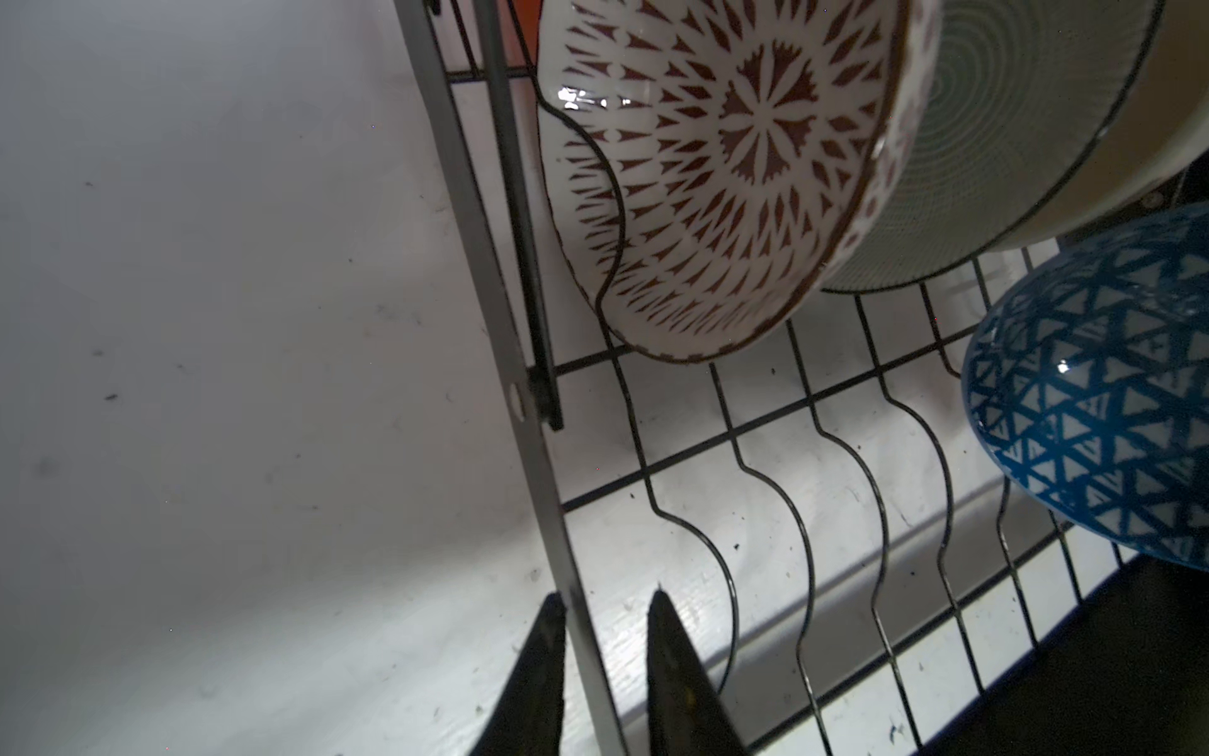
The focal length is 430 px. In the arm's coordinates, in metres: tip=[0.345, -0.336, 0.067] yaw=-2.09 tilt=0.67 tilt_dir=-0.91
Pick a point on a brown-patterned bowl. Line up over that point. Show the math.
Brown-patterned bowl: at (749, 108)
Going straight down, the gripper lands at: (551, 551)
Gap right in the picture ≈ 0.037 m
Gap up in the picture ≈ 0.114 m
Picture right, in the arm's axes = (cos(yaw), sin(yaw)) = (cos(-2.09), sin(-2.09)) = (-0.496, -0.868)
Picture up, in the arm's axes = (-sin(yaw), cos(yaw)) = (0.868, -0.496)
Move = gap right × picture right + gap up × picture up = 0.037 × (-0.496, -0.868) + 0.114 × (0.868, -0.496) = (0.081, -0.089) m
New position = tip + move = (0.345, -0.336) + (0.081, -0.089) = (0.426, -0.425) m
Length of the move = √(0.081² + (-0.089)²) = 0.120 m
Lined up already (within 0.02 m)? 0.120 ≥ 0.02, so no
